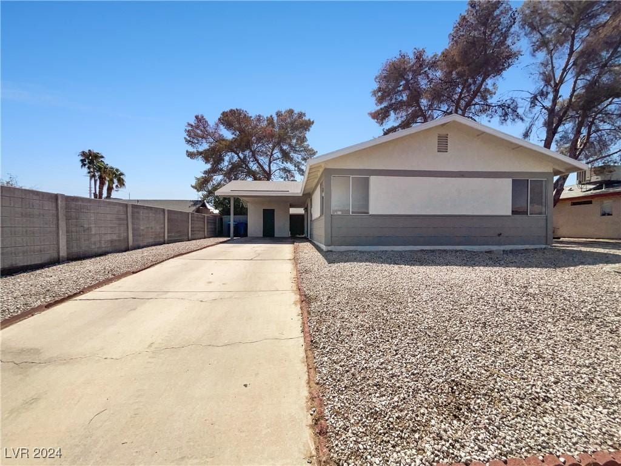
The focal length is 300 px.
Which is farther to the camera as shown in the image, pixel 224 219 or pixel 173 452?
pixel 224 219

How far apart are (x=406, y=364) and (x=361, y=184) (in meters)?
7.35

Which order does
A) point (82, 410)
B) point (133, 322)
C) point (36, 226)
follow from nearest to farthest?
point (82, 410)
point (133, 322)
point (36, 226)

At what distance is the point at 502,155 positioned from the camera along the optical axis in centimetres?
969

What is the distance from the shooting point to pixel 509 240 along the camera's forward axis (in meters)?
9.84

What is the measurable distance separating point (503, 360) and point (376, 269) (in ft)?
12.8

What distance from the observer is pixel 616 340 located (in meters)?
2.97

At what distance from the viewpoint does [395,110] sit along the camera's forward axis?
55.5ft

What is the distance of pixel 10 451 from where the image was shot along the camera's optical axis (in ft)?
6.03

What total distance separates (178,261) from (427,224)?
7575 millimetres

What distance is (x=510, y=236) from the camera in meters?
9.84

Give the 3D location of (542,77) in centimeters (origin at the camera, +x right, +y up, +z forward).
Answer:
(1153, 773, 1473)

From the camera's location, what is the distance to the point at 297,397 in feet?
7.57

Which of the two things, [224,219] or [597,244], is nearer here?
[597,244]

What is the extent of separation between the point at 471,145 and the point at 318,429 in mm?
10088

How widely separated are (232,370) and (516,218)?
1052cm

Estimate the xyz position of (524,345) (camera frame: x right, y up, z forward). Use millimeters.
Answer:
(2083, -1096, 2887)

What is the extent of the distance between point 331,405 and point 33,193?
765cm

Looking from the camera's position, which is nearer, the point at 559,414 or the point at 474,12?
the point at 559,414

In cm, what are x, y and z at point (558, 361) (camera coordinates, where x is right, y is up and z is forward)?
(219, -114, 262)

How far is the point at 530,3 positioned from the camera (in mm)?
13812

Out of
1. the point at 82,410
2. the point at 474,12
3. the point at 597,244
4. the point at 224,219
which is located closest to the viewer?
the point at 82,410

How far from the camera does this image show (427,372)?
96.9 inches
